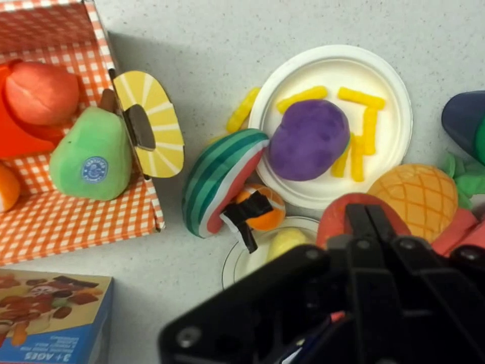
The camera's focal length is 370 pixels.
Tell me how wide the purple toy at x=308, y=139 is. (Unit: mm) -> 64 millimetres or so.
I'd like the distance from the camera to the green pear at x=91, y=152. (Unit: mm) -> Estimated at 303 millimetres.
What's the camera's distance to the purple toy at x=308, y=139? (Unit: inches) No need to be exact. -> Roughly 13 inches.
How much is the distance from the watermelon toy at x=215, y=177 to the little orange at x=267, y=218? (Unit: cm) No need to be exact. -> My estimate is 7 centimetres.
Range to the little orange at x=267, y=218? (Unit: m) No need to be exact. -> Depth: 0.37 metres.
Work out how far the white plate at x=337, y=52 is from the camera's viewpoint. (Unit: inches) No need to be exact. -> 14 inches.
